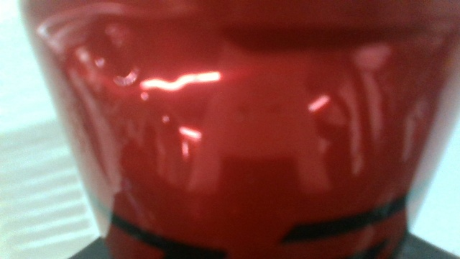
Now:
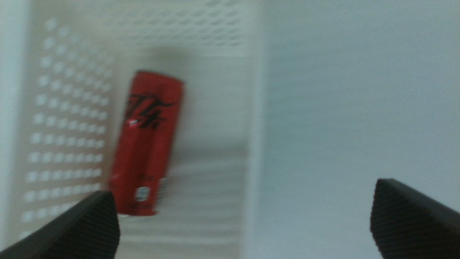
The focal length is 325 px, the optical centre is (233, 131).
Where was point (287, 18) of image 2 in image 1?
out of view
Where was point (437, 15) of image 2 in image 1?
out of view
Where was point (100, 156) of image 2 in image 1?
out of view
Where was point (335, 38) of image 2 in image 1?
out of view
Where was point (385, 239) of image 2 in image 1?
on the gripper
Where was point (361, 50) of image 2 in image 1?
out of view
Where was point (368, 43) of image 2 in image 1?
out of view
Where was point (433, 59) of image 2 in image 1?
out of view
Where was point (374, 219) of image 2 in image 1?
on the gripper
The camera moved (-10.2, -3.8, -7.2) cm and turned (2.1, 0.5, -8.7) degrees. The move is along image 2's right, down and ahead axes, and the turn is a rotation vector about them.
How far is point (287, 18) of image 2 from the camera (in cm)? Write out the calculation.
In image 1: out of view, so can't triangulate
Depth ≈ 38.1 cm
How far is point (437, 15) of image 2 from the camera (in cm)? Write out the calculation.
In image 1: out of view, so can't triangulate
Depth ≈ 36.8 cm
